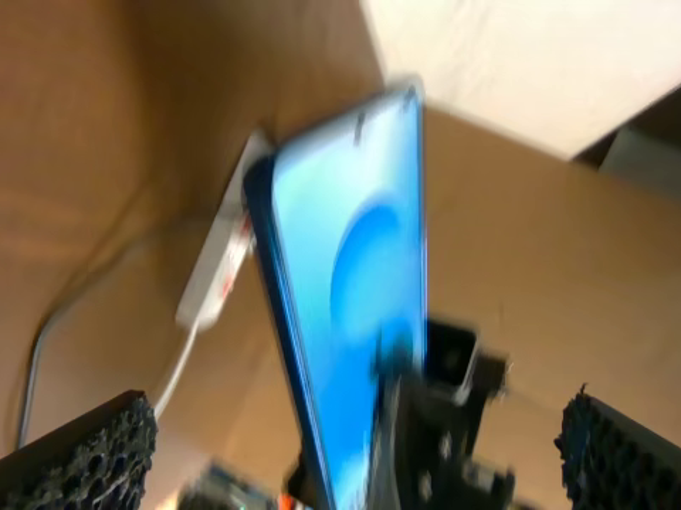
The gripper is lined up with the phone once it moves 6 millimeters to the left and 34 millimeters up.
Depth-wise, along the approach, the phone lies in front of the fingers by 45 millimeters.
